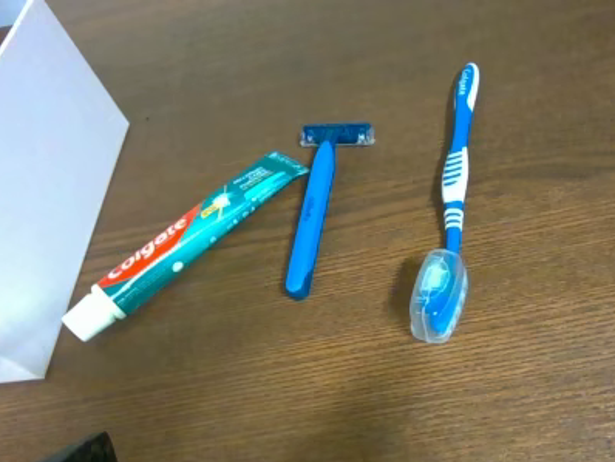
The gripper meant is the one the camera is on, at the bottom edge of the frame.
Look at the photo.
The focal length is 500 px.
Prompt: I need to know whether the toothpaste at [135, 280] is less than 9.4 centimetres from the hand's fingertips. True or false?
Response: False

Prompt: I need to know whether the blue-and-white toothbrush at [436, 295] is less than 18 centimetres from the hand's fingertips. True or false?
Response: True

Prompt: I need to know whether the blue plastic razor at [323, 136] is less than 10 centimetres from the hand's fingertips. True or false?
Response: False

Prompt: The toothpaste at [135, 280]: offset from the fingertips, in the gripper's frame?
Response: Left by 11.0 centimetres, down by 3.2 centimetres, forward by 14.8 centimetres

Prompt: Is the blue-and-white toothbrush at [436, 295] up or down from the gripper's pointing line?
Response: Down

